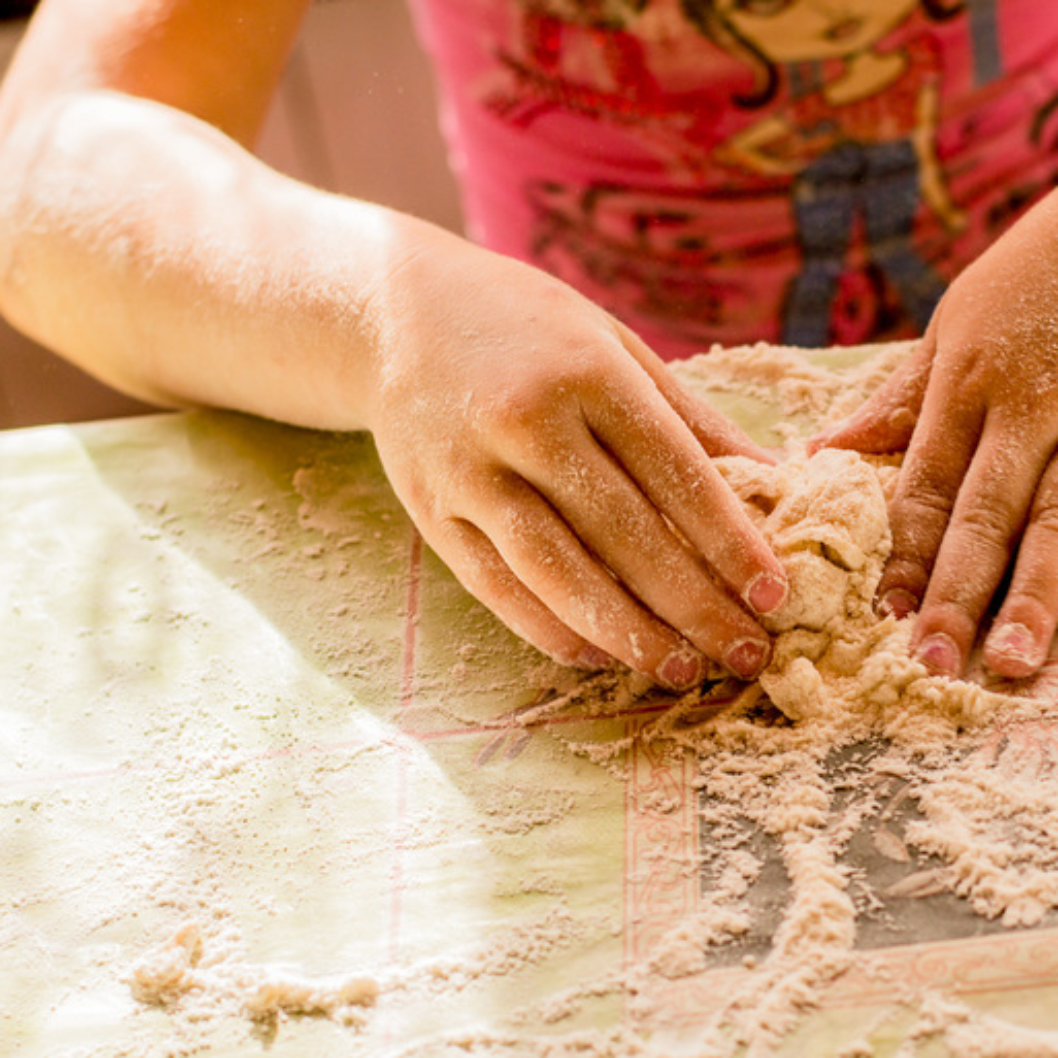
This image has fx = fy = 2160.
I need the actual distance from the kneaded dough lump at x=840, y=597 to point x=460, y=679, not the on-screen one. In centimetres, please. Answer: about 10.5cm
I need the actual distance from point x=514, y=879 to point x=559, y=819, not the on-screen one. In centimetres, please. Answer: about 2.0cm
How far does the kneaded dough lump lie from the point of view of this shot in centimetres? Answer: about 55.0cm
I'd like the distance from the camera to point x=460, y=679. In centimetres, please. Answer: about 57.2cm
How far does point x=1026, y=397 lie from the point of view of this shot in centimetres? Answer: about 57.0cm
